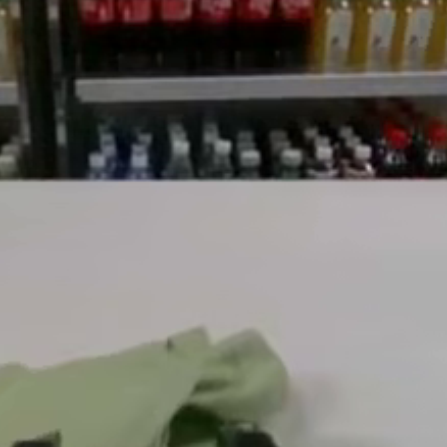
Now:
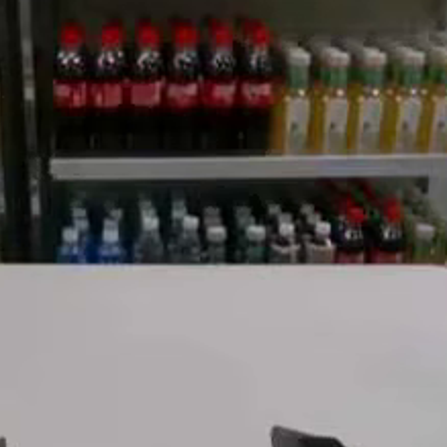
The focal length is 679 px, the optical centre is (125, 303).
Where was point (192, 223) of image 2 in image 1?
[225, 147]
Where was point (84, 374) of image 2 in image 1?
[109, 294]
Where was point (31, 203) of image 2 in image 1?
[57, 132]
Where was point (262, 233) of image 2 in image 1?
[298, 158]
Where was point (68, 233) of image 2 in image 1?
[95, 159]
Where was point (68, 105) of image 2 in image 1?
[94, 20]
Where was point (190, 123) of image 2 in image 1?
[223, 39]
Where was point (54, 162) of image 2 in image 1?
[80, 83]
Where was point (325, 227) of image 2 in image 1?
[365, 151]
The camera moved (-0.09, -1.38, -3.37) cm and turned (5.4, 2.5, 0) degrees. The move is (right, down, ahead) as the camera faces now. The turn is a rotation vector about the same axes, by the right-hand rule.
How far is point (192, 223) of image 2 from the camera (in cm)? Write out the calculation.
In image 1: (225, 147)
Lens distortion: small
Corrected for the turn = (225, 147) rotated by (-5.4, -2.5, 0) degrees = (193, 214)
Disparity in y = 214 - 223 = -9 px, too small to triangulate
Depth by eye ≈ 136.5 cm
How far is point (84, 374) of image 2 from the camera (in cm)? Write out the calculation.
In image 1: (109, 294)
Lens distortion: small
Corrected for the turn = (109, 294) rotated by (-5.4, -2.5, 0) degrees = (79, 358)
Disparity in y = 358 - 374 = -16 px
Pixels from centre = 358 - 303 = 55 px
Depth = (focal length × move down - pixels from centre × move ahead) / disparity = (679 × (-1.38) - 55 × (-3.37)) / (-16) = (-937.02 - (-185.35)) / (-16) = -751.67 / (-16) = 47.0 cm
